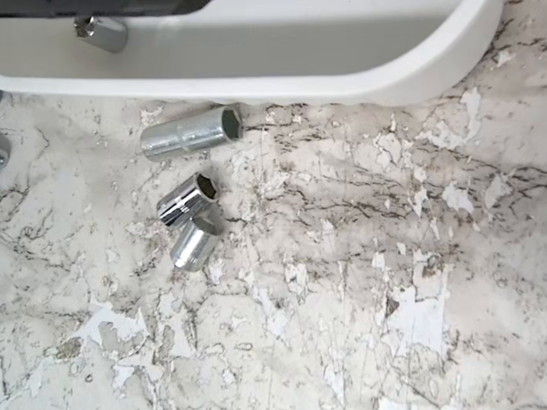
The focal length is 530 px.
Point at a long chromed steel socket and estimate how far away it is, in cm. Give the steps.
Pixel: (213, 128)
Edge pixels: (141, 147), (241, 119)
Apparent size = √((241 − 141)² + (147 − 119)²) = 104 px
Actual size ≈ 5.1 cm
Depth = focal length × actual size / apparent size = 530 × 5.1 / 104 = 26.0 cm
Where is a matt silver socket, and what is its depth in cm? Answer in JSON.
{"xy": [202, 231], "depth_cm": 23.6}
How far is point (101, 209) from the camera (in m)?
0.277
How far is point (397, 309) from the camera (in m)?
0.208
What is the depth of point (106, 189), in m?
0.277
